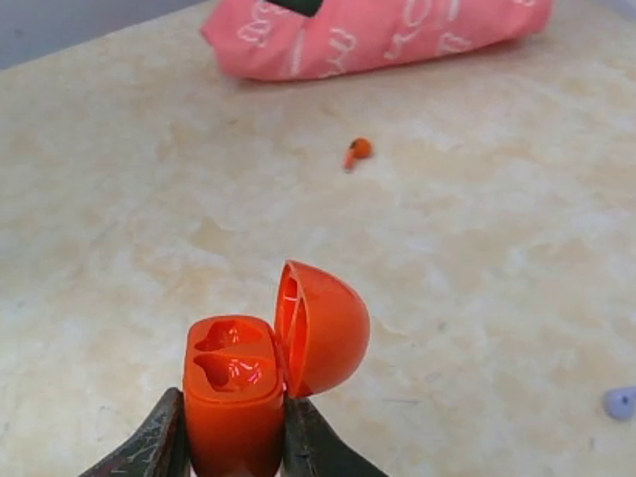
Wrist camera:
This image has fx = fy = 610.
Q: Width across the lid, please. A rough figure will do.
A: 21 mm
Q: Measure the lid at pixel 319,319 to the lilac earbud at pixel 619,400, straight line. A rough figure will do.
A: Around 290 mm.
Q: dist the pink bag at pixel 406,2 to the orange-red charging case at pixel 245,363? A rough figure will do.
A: I get 479 mm.
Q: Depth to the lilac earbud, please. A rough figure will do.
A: It's about 332 mm away.
